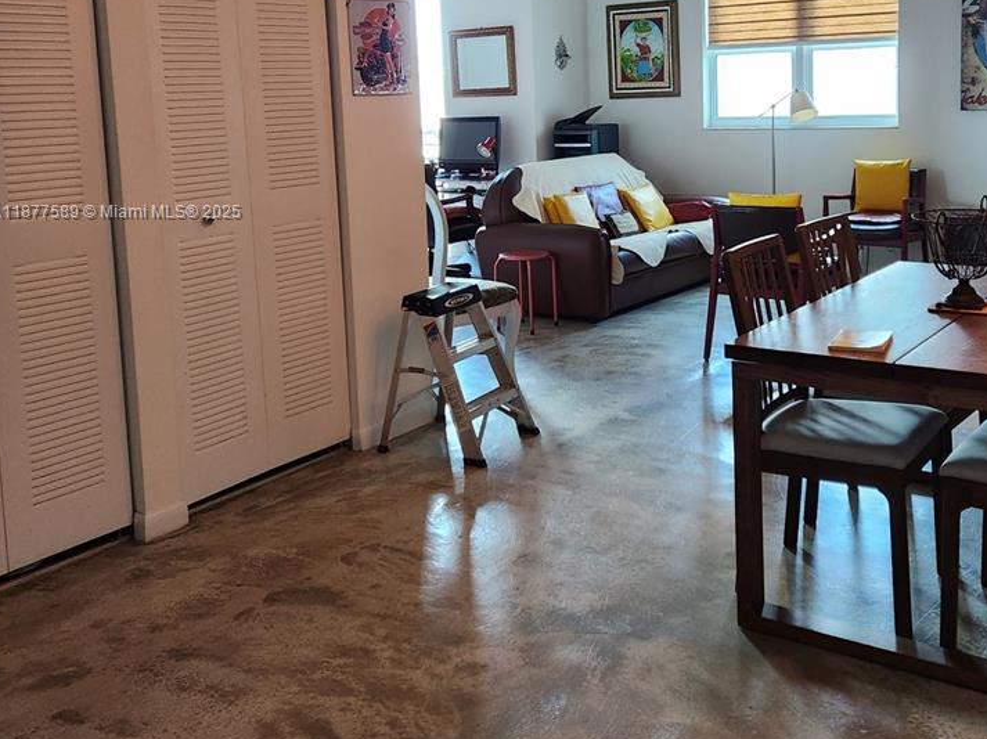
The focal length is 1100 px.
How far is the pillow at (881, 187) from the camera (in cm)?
730.1
